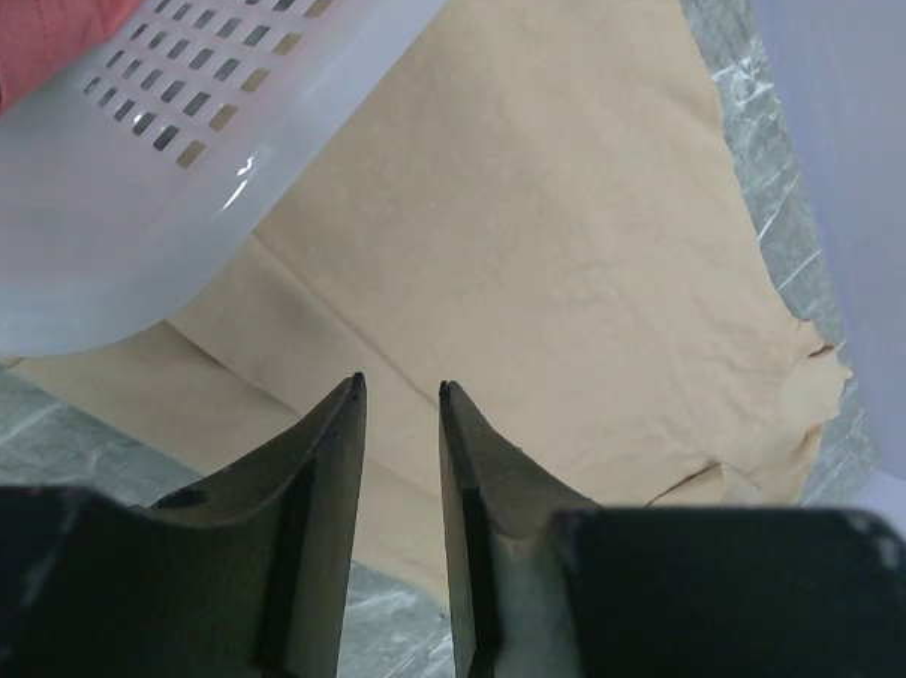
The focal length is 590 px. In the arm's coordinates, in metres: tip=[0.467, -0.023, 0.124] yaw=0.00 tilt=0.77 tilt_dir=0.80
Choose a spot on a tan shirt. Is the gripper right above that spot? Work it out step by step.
Tan shirt: pixel (545, 229)
Going straight down, the gripper lands at: (258, 286)
Error right in the picture ≈ 0.152 m
Error up in the picture ≈ 0.008 m
Picture right, in the arm's axes = (cos(yaw), sin(yaw)) = (cos(0.00), sin(0.00)) = (1.000, 0.000)
Picture up, in the arm's axes = (-sin(yaw), cos(yaw)) = (0.000, 1.000)
Move = error right · picture right + error up · picture up = 0.152 · (1.000, 0.000) + 0.008 · (0.000, 1.000) = (0.152, 0.008) m
Goal = tip + move = (0.467, -0.023) + (0.152, 0.008) = (0.619, -0.015) m
Length of the move = √(0.152² + 0.008²) = 0.152 m
Lined up (within 0.02 m)? 0.152 ≥ 0.02, so no
